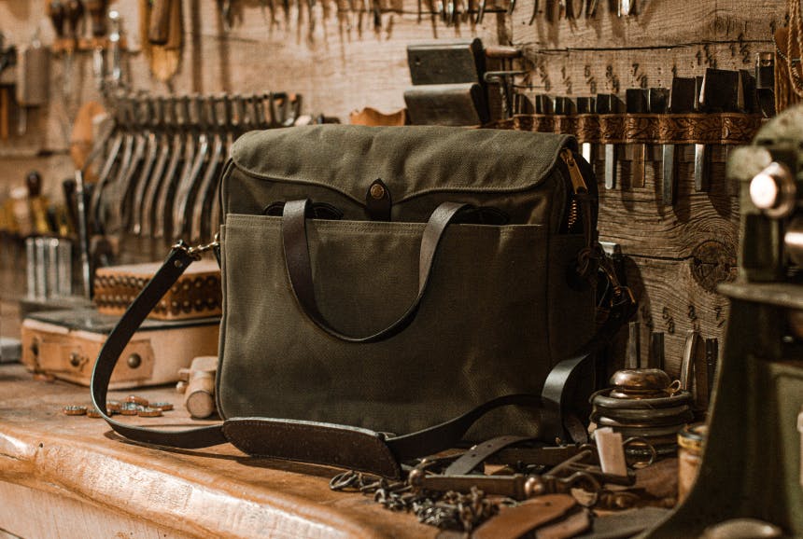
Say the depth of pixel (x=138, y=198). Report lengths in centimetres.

Roughly 285.3 cm.

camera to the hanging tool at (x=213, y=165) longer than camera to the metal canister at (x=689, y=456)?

Yes.

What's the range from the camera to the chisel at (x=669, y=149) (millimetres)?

Roughly 2050 mm.

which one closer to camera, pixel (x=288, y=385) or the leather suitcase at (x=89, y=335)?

Pixel (x=288, y=385).

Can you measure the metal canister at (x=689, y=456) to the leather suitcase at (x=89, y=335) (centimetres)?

Roughly 99.3 cm.

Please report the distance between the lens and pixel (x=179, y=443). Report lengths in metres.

Roughly 1.961 m.

